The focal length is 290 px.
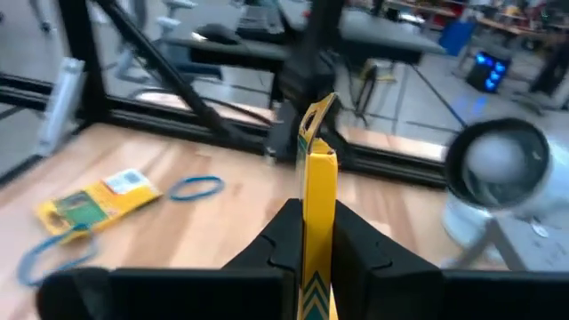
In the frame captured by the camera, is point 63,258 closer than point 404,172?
Yes

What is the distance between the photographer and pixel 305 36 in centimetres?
40.7

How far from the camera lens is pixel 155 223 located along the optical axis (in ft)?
1.136

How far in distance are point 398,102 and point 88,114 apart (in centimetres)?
325.9

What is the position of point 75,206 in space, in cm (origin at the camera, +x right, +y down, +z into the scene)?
(-24.2, 5.3, 33.1)

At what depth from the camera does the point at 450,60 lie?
5.188 metres

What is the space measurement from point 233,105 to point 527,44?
5360 mm

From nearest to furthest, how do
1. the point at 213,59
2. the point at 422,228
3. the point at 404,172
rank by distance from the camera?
the point at 422,228 → the point at 404,172 → the point at 213,59

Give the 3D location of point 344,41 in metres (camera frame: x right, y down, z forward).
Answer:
(0.174, -0.346, 0.831)

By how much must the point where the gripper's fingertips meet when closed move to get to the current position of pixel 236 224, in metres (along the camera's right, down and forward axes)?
(-0.072, 0.061, 0.256)

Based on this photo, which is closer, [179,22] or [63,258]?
[63,258]

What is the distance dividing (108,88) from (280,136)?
0.299 metres

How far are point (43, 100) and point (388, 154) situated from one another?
2.025 ft

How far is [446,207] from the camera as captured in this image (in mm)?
449

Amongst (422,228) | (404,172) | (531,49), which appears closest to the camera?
(422,228)

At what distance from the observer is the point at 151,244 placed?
1.060 feet

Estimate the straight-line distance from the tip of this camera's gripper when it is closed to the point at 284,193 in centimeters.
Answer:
31.9

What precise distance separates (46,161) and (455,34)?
608.7 centimetres

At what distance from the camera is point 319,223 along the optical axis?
0.086 meters

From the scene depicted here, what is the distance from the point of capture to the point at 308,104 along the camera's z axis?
0.429m

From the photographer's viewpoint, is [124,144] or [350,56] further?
[350,56]

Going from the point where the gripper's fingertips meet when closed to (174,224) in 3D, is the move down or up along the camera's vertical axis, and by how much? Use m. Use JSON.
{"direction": "down", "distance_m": 0.058}

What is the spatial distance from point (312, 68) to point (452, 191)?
0.793 ft

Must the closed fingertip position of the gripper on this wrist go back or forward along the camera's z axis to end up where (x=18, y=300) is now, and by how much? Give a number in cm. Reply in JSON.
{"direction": "forward", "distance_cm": 14.5}

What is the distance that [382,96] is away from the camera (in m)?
3.321

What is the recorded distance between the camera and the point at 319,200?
0.086m

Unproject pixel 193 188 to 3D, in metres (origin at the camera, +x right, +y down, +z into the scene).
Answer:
(-0.128, 0.038, 0.405)
